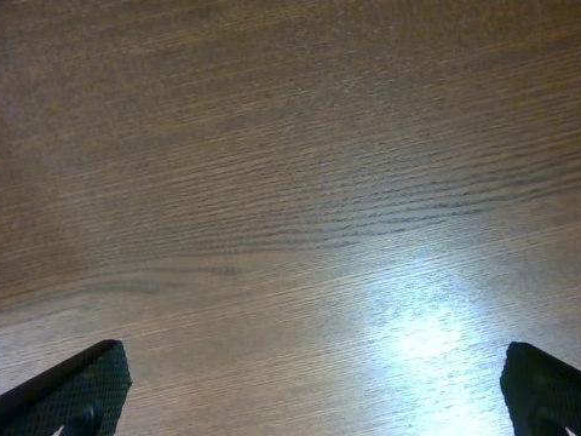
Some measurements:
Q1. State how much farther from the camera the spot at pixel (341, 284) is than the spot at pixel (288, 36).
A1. approximately 4.6 centimetres

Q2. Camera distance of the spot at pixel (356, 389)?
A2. approximately 27.6 centimetres

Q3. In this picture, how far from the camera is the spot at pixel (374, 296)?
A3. approximately 25.3 centimetres

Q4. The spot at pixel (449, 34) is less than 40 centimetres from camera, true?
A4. yes

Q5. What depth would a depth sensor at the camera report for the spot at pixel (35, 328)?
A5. approximately 25.5 centimetres

